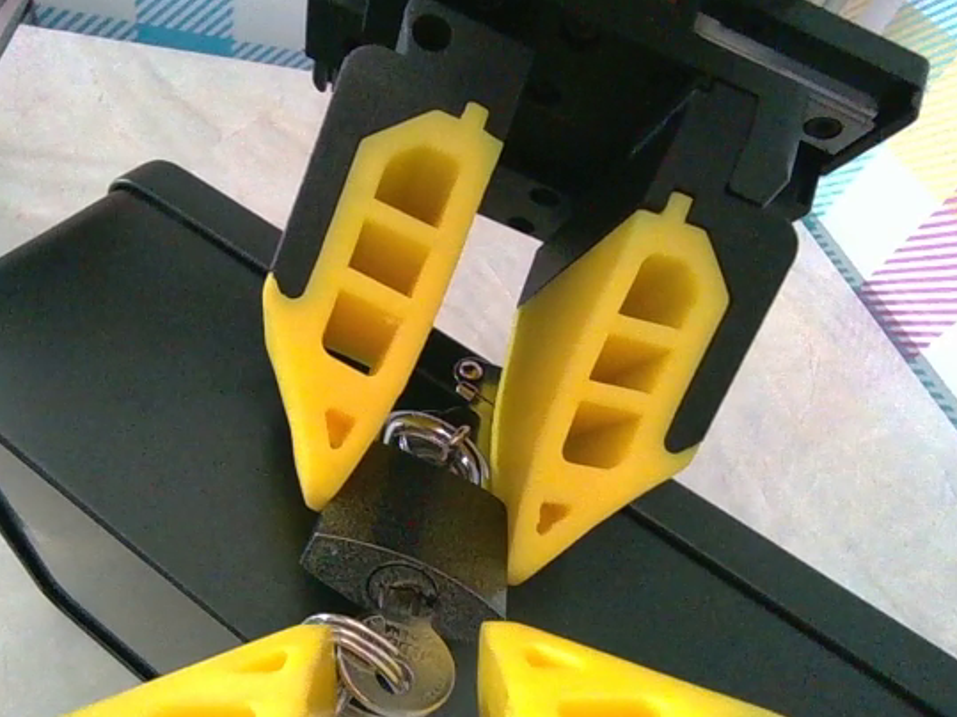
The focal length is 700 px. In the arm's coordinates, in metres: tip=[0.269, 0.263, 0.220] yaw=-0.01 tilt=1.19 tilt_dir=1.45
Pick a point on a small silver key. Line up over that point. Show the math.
Small silver key: pixel (414, 669)
Spot straight below the gripper: (393, 682)
Offset right in the image ≈ 0.003 m
Offset up in the image ≈ 0.002 m
Image right, in the arm's axes = (cos(yaw), sin(yaw)) = (cos(-0.01), sin(-0.01)) = (1.000, -0.010)
Image up, in the arm's axes = (-sin(yaw), cos(yaw)) = (0.010, 1.000)
Move = offset right × image right + offset up × image up = 0.003 × (1.000, -0.010) + 0.002 × (0.010, 1.000) = (0.003, 0.002) m
Target = tip + move = (0.269, 0.263) + (0.003, 0.002) = (0.272, 0.265) m
Distance to move = √(0.003² + 0.002²) = 0.004 m
Lined up to begin with (within 0.02 m)? 0.004 < 0.02, so yes
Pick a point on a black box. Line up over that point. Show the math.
Black box: pixel (105, 380)
Spot straight below the gripper: (393, 682)
Offset right in the image ≈ -0.058 m
Offset up in the image ≈ 0.067 m
Image right, in the arm's axes = (cos(yaw), sin(yaw)) = (cos(-0.01), sin(-0.01)) = (1.000, -0.010)
Image up, in the arm's axes = (-sin(yaw), cos(yaw)) = (0.010, 1.000)
Move = offset right × image right + offset up × image up = -0.058 × (1.000, -0.010) + 0.067 × (0.010, 1.000) = (-0.057, 0.068) m
Target = tip + move = (0.269, 0.263) + (-0.057, 0.068) = (0.212, 0.331) m
Distance to move = √((-0.057)² + 0.068²) = 0.089 m
Lined up to begin with (within 0.02 m)? 0.089 ≥ 0.02, so no
